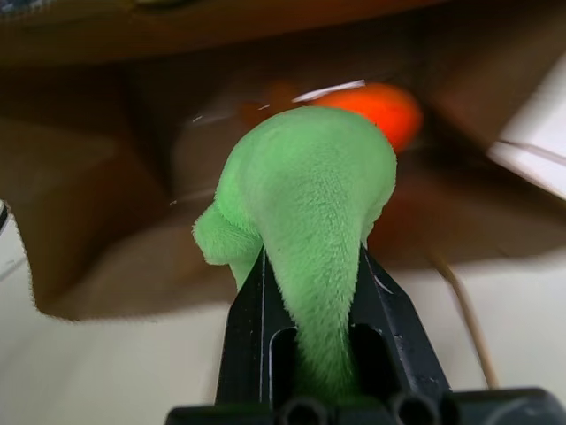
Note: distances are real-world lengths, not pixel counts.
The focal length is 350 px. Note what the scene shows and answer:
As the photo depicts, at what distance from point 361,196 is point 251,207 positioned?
26 mm

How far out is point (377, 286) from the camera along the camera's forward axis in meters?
0.07

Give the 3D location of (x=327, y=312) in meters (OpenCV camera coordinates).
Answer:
(0.009, 0.018, 0.062)

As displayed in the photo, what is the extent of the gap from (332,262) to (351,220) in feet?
0.04

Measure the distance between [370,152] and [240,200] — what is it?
1.45 inches

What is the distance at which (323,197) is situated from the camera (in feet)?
0.23

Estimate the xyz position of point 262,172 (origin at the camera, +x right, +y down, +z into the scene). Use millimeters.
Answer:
(-4, -10, 84)

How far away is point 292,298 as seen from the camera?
6.4 cm

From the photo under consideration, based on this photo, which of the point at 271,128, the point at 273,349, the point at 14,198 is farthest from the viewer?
the point at 14,198

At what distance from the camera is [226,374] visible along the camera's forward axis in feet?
0.19

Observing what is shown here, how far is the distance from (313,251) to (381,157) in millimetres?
45

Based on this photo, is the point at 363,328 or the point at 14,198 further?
the point at 14,198

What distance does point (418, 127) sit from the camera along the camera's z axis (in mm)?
214

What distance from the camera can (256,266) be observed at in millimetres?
75

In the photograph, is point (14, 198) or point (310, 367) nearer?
point (310, 367)

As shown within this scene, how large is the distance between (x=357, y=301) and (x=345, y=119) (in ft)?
0.17

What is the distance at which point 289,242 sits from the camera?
0.225 feet

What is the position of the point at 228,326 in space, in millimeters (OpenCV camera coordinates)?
(-9, 21, 65)

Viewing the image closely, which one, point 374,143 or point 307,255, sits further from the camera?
point 374,143

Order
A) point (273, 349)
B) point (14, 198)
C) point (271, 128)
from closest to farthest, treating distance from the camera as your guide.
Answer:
point (273, 349) < point (271, 128) < point (14, 198)

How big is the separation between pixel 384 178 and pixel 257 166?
0.117 feet

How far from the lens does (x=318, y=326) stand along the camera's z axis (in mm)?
61

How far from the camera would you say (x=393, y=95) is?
205 mm
